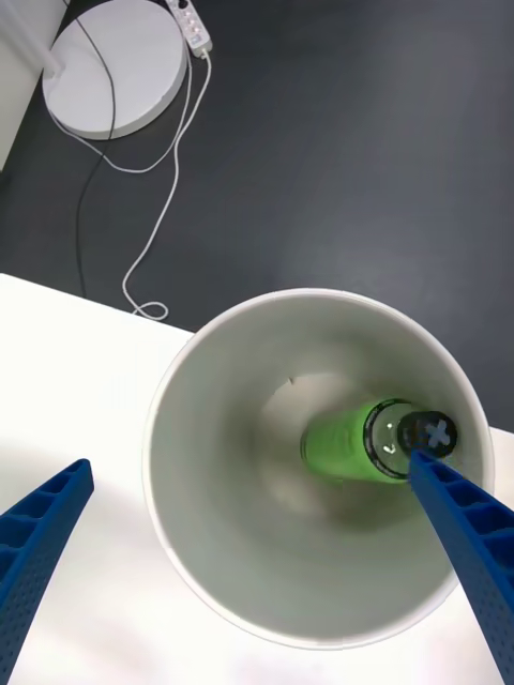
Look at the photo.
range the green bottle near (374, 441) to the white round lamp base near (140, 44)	177.3 cm
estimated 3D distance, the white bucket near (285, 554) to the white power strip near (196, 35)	174.3 cm
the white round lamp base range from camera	152.3 cm
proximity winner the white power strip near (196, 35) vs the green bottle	The green bottle
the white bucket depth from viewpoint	33.7 cm
